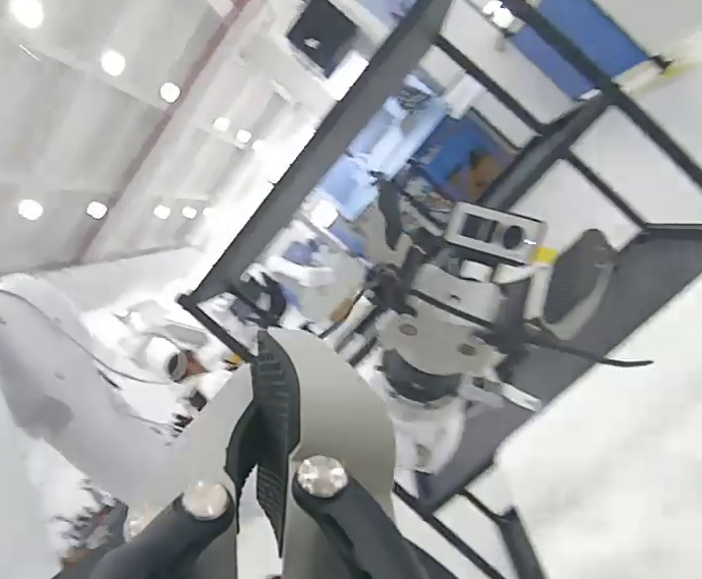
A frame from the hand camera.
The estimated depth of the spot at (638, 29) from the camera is 3.31 metres.
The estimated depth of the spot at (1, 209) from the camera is 3.42 metres.
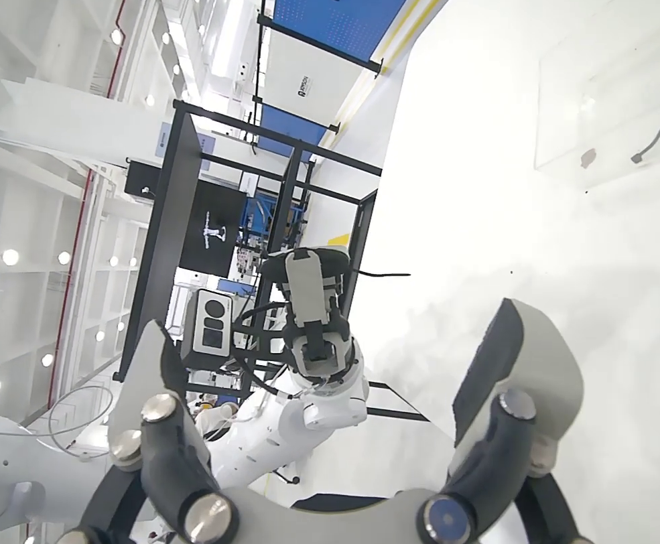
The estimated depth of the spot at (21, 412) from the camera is 3.54 metres.
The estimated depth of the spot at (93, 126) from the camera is 2.48 metres.
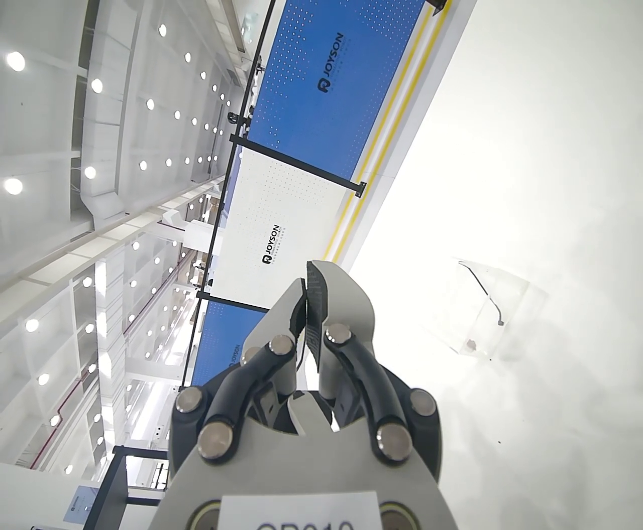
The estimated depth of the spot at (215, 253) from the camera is 1.96 metres.
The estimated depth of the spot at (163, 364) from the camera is 5.54 metres.
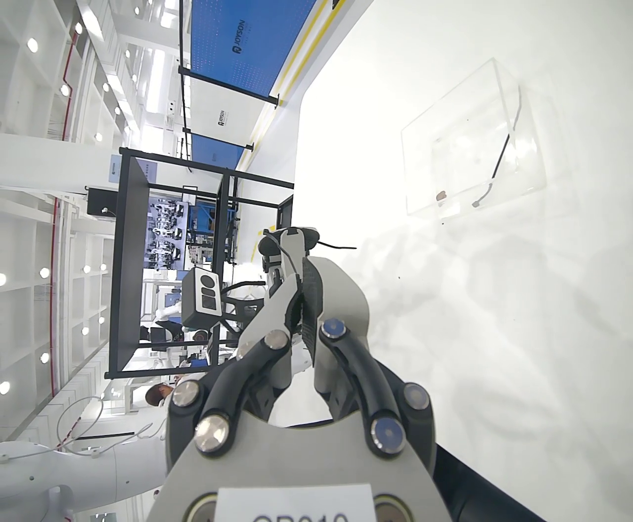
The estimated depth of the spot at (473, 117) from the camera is 0.21 metres.
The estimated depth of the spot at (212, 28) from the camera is 1.81 metres.
